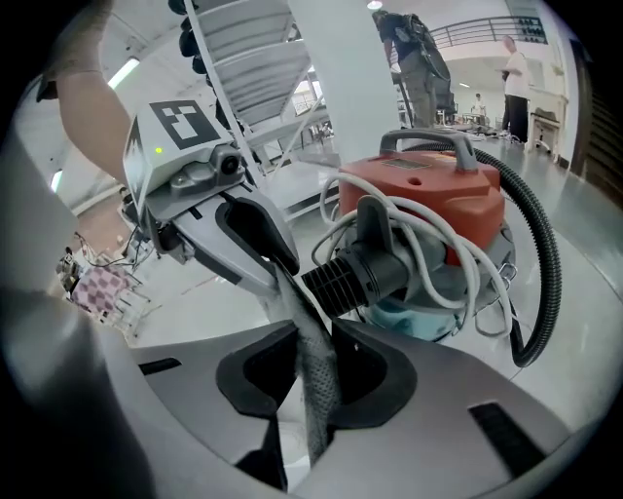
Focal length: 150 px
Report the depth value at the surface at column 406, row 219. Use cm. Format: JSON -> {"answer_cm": 10.0}
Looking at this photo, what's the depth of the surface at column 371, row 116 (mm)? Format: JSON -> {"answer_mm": 461}
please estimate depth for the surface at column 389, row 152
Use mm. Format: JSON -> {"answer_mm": 201}
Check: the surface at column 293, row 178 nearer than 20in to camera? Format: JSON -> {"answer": false}
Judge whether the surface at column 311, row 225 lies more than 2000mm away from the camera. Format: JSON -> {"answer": false}
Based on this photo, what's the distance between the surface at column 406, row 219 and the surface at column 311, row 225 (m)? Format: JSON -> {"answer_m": 0.855}
